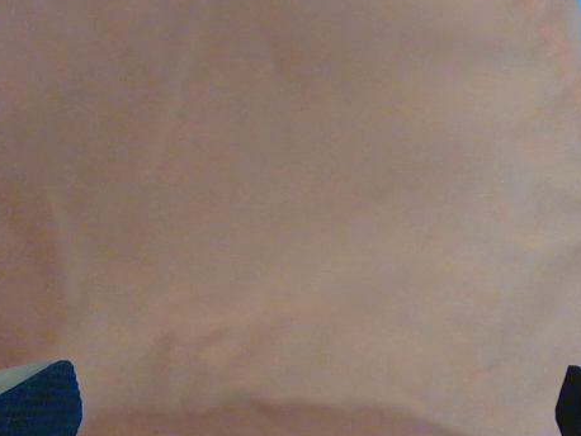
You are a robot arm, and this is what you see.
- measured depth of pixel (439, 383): 18.1 centimeters.
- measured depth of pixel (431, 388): 17.9 centimeters.
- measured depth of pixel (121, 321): 12.7 centimeters.
